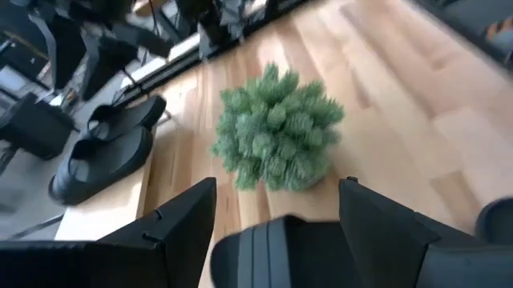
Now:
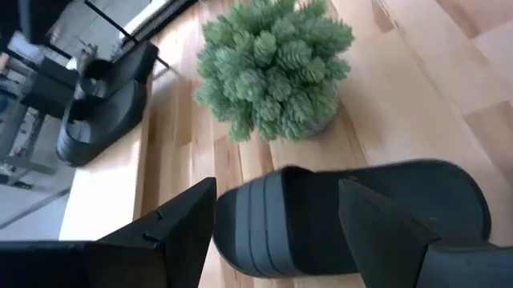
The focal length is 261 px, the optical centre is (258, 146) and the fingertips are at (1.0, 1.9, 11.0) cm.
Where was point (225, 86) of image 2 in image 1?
[240, 143]
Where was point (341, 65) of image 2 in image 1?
[334, 133]
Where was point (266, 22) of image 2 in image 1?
[277, 96]
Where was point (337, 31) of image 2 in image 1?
[333, 109]
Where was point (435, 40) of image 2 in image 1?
[404, 119]
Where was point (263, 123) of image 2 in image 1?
[270, 176]
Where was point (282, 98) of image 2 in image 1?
[288, 156]
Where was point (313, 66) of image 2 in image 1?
[314, 133]
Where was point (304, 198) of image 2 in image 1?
[303, 243]
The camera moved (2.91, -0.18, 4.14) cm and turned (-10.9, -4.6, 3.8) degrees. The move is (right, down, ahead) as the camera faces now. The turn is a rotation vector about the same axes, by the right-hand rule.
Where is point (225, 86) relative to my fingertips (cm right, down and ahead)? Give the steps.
In image 1: (240, 143)
Lens distortion: small
Without the rotation = (240, 143) rotated by (10.9, 4.6, -3.8) degrees = (259, 93)
Shift in x = 259 − 225 = 34 px
Pixels from centre = 259 − 258 = 1 px
Depth = (focal length × move right − pixels from centre × move ahead) / shift = (261 × 2.91 − 1 × 4.14) / 34 = (759.51 − 4.14) / 34 = 755.37 / 34 = 22.2 cm
Right of the camera = (x − centre x) × depth / focal length = (225 − 258) × 22.2 / 261 = -2.8 cm
Down from the camera = (y − centre y) × depth / focal length = (86 − 146) × 22.2 / 261 = -5.1 cm
Offset = (right, down, depth) − fingertips = (-2.8, -5.1, 22.2) − (1.0, 1.9, 11.0) = (-3.8, -7.0, 11.2) cm
If I closed now, would that point be between the fingertips? no
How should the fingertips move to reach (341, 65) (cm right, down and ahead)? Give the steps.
In image 1: (334, 133)
Lens distortion: small
Without the rotation = (334, 133) rotated by (10.9, 4.6, -3.8) degrees = (357, 75)
Shift in x = 357 − 341 = 16 px
Pixels from centre = 357 − 258 = 99 px
Depth = (focal length × move right − pixels from centre × move ahead) / shift = (261 × 2.91 − 99 × 4.14) / 16 = (759.51 − 409.86) / 16 = 349.65 / 16 = 21.9 cm
Right of the camera ≈ 7.1 cm
Down from the camera ≈ -6.9 cm
Offset = (right, down, depth) − fingertips = (7.1, -6.9, 21.9) − (1.0, 1.9, 11.0) = (6.1, -8.8, 10.9) cm
If I closed now, would that point be between the fingertips? no
